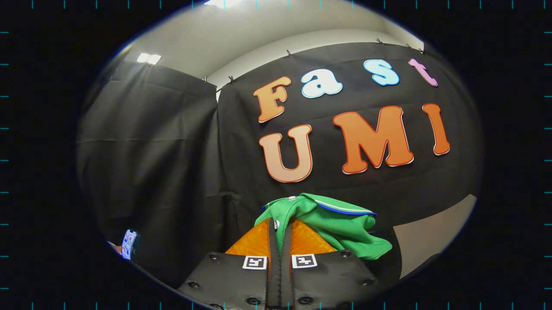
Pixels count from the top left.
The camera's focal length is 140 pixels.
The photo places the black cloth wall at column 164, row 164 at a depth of 51cm.
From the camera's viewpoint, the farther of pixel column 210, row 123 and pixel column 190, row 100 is pixel column 210, row 123.
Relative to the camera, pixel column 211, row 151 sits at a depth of 84cm.
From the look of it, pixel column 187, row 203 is 59cm from the camera.
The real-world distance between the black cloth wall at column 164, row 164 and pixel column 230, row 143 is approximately 51cm.
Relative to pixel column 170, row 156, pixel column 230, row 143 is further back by 39cm.
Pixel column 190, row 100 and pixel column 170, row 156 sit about 50cm from each other.
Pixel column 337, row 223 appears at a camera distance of 11cm.
